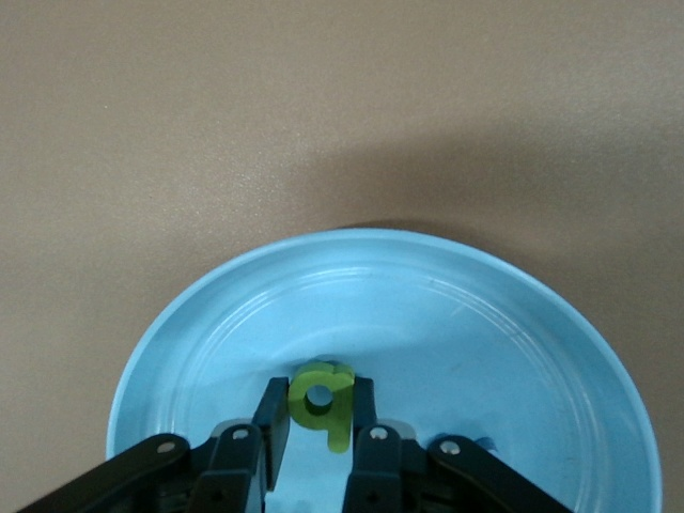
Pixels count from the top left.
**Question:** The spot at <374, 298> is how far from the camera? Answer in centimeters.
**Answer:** 15.8

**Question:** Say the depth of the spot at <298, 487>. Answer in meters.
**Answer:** 0.178

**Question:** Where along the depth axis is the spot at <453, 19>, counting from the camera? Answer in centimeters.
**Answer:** 14.3

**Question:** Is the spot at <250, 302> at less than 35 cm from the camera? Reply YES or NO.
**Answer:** YES.

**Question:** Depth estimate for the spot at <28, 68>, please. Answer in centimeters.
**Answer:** 16.3

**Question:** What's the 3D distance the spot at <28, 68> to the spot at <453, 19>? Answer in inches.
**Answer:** 6.5

